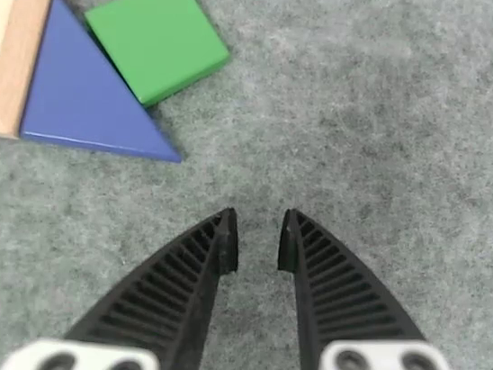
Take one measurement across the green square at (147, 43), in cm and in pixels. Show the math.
Physical size ≈ 3.5 cm
Opposite edges: (114, 64), (200, 10)
Size in pixels = √((200 - 114)² + (64 - 10)²) = 102 px
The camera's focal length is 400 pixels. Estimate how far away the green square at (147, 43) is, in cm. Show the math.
Depth = focal length × physical size / size in pixels = 400 × 3.5 / 102 = 13.7 cm
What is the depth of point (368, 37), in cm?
16.6
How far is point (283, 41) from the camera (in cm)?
15.8
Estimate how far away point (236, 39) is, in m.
0.153
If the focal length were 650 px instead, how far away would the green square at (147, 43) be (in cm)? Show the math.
Depth = focal length × physical size / size in pixels = 650 × 3.5 / 102 = 22.3 cm
